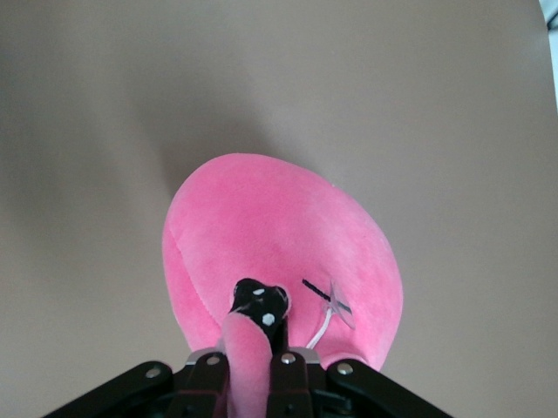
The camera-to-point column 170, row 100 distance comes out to 14.2 inches.
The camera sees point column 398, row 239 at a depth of 15.1 inches.
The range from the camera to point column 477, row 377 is 15.9 inches.
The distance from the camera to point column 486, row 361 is 15.8 inches.
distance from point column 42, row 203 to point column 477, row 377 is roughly 21.4 inches
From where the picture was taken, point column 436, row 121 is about 14.6 inches away.
